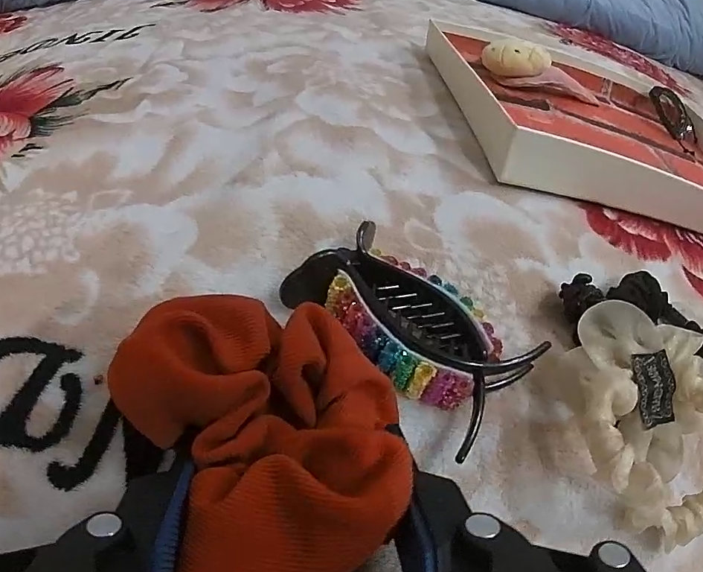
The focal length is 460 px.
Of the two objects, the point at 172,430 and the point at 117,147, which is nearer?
the point at 172,430

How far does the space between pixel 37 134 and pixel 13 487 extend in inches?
9.21

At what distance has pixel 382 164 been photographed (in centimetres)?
23.4

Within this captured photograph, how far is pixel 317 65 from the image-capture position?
1.085 ft

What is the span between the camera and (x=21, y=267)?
158mm

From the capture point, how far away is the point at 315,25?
42.3cm

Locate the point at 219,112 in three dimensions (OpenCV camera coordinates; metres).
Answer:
(-0.078, -0.109, 0.262)

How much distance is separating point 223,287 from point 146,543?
0.357 feet

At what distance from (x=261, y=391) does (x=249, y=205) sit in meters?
0.117

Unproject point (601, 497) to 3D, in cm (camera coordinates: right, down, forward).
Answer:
(8.6, 6.7, 12.6)

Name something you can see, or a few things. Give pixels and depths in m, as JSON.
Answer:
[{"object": "shell clip", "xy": [516, 58], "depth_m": 0.334}, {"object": "white tray", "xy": [620, 181], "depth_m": 0.232}, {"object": "orange scrunchie", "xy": [268, 442], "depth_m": 0.094}, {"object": "cream scrunchie", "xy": [655, 418], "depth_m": 0.129}]

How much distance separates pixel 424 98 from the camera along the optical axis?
0.312 metres

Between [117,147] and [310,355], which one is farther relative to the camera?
[117,147]

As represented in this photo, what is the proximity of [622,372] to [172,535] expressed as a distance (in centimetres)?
14.1

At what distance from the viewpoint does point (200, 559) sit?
0.247 ft

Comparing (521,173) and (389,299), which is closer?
(389,299)

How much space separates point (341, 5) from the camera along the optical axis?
537 mm

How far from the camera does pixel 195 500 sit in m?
0.082
